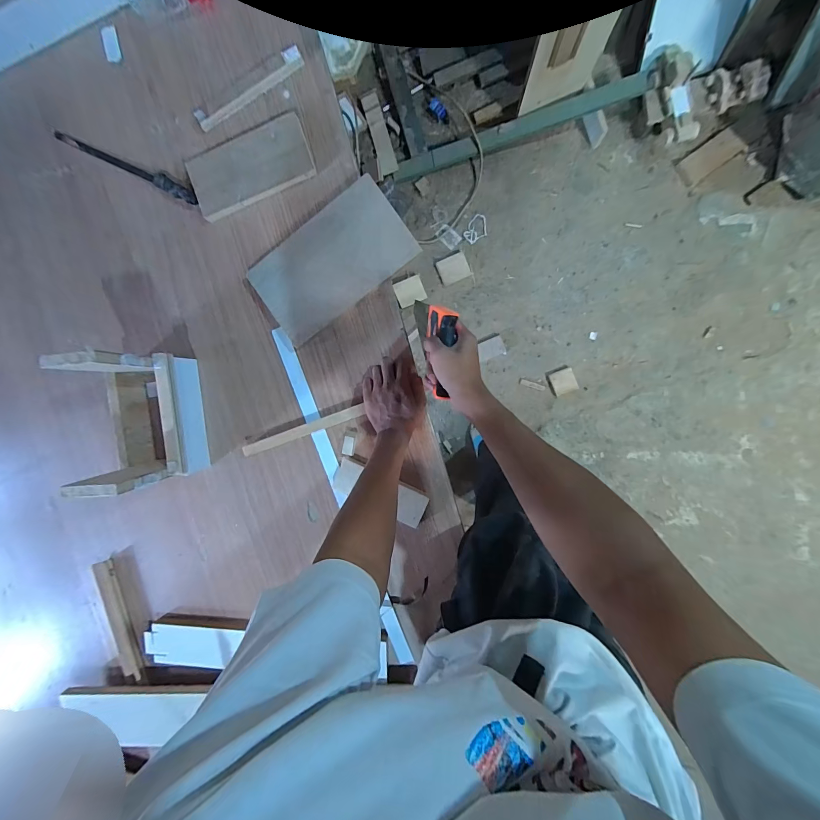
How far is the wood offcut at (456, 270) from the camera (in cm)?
128.9
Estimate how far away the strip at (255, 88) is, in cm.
56.9
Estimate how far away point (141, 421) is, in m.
0.502
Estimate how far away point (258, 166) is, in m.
0.555
